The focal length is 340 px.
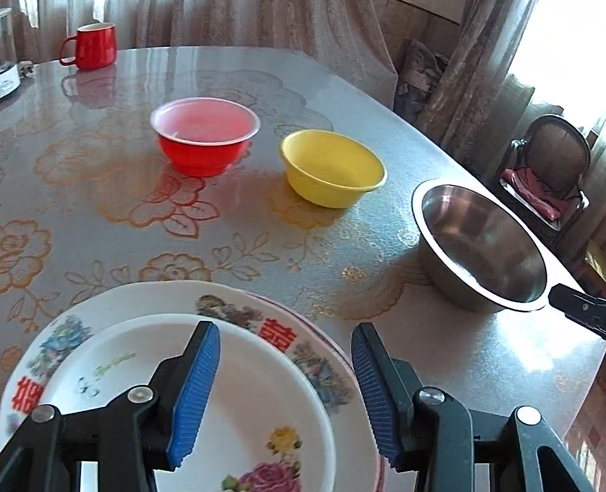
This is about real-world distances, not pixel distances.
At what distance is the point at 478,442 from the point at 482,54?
2.549 meters

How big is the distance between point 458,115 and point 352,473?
2505 mm

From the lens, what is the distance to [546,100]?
1686mm

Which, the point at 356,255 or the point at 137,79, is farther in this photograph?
the point at 137,79

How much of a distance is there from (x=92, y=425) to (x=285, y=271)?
22.4cm

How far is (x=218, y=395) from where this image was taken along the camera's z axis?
0.185m

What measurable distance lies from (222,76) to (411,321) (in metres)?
0.540

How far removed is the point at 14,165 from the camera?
286mm

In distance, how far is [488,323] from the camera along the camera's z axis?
29.7 cm

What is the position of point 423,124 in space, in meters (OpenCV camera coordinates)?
(0.909, -0.897, 2.327)

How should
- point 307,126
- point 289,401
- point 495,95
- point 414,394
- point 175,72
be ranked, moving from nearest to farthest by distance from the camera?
point 414,394 < point 289,401 < point 307,126 < point 175,72 < point 495,95

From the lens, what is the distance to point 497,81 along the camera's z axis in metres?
1.864

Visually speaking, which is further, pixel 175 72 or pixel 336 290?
pixel 175 72

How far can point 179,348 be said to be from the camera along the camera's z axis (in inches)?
7.19

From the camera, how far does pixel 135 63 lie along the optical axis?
0.553 m

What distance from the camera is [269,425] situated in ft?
0.566

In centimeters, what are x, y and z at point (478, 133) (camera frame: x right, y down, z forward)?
(128.7, -80.6, 215.6)

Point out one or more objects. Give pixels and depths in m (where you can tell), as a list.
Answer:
- larger patterned plate (176, 302): 0.193 m
- red mug (91, 43): 0.470 m
- red bowl (204, 136)
- flower-patterned table (9, 240): 0.222 m
- small white floral plate (254, 435): 0.173 m
- steel bowl (481, 245): 0.351 m
